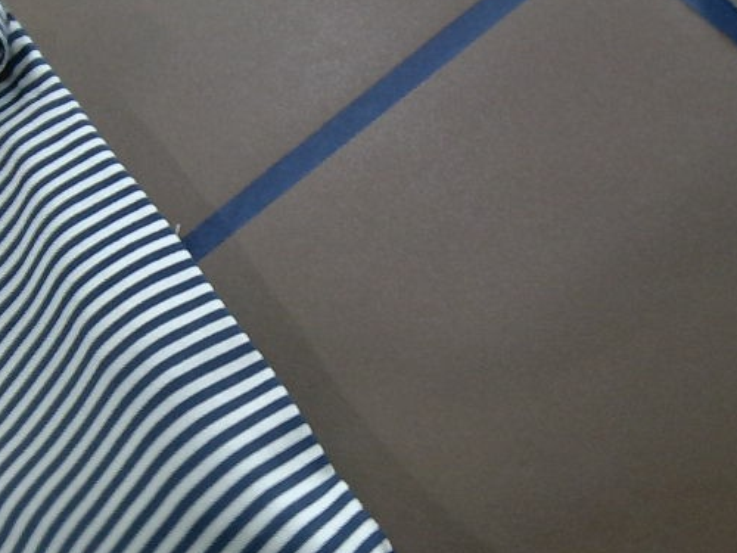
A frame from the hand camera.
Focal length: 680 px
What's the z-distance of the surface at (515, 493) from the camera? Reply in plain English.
From the viewpoint of this photo, the surface at (515, 493) is 17.5 cm away.

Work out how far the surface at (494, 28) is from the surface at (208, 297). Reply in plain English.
As the crow flies, the surface at (494, 28) to the surface at (208, 297) is 12.0 cm.

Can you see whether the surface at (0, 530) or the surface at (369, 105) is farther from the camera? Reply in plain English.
As for the surface at (0, 530) and the surface at (369, 105), the farther away is the surface at (369, 105).

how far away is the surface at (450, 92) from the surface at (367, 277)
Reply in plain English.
The vector from the surface at (367, 277) to the surface at (450, 92) has a length of 6.4 cm.

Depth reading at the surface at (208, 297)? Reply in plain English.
The distance between the camera and the surface at (208, 297) comes out to 19.4 cm.

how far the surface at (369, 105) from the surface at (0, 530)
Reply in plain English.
The estimated distance from the surface at (0, 530) to the surface at (369, 105) is 16.1 cm.

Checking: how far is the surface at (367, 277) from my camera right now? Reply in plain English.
Seen from the camera, the surface at (367, 277) lies at a depth of 20.0 cm.

